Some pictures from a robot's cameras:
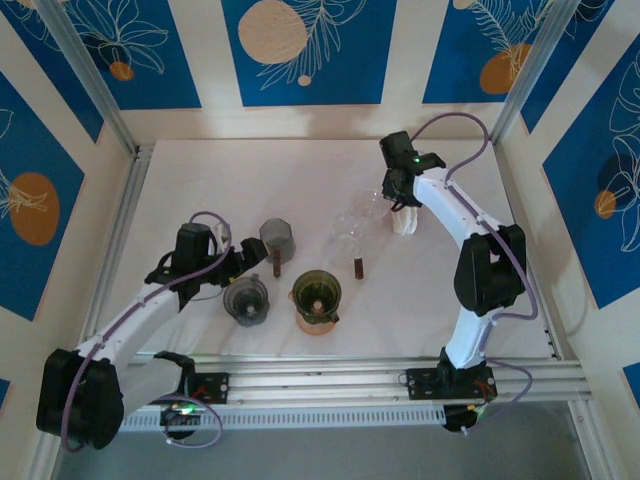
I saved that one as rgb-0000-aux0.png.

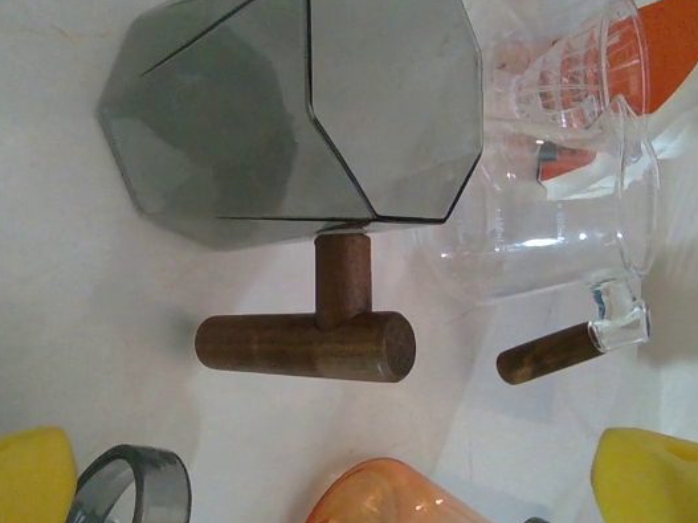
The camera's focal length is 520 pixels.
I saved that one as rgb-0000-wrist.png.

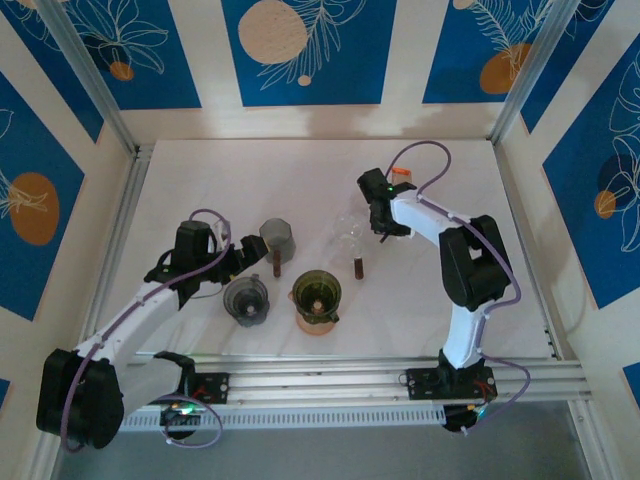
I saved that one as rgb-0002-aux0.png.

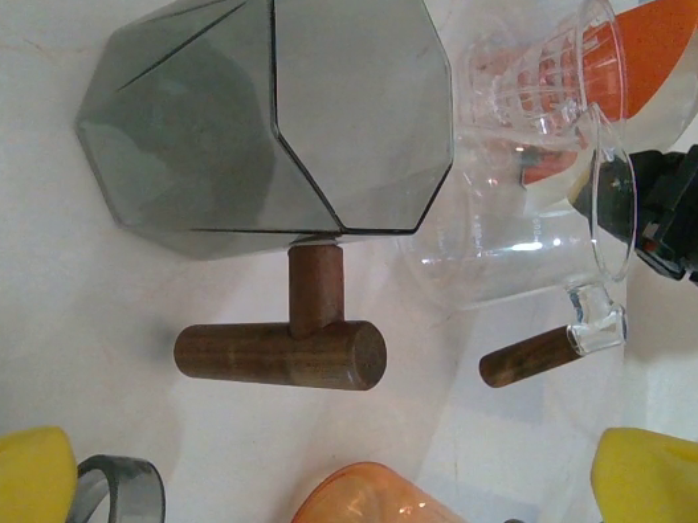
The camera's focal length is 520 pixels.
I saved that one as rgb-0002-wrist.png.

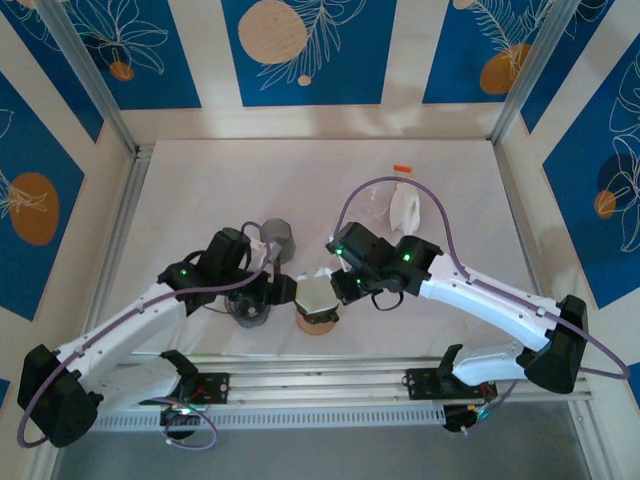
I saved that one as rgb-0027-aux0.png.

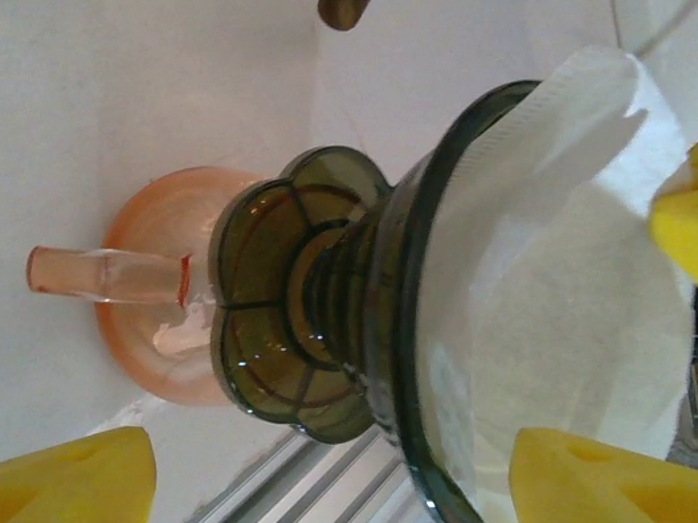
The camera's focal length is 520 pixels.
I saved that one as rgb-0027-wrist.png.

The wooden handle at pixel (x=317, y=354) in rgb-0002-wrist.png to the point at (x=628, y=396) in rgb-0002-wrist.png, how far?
Looks like 70.8 centimeters.
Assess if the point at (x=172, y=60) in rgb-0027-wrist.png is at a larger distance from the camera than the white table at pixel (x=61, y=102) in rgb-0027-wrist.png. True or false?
True.
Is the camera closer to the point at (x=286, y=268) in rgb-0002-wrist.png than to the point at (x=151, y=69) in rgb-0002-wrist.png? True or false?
False.
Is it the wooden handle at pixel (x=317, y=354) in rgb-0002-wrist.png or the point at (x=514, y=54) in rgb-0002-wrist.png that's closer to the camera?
The wooden handle at pixel (x=317, y=354) in rgb-0002-wrist.png is nearer.
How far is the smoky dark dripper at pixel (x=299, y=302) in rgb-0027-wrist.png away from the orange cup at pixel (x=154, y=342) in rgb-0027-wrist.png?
Somewhere around 9.1 centimeters.
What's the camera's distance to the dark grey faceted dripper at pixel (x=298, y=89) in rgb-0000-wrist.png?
11.5 centimeters, roughly.
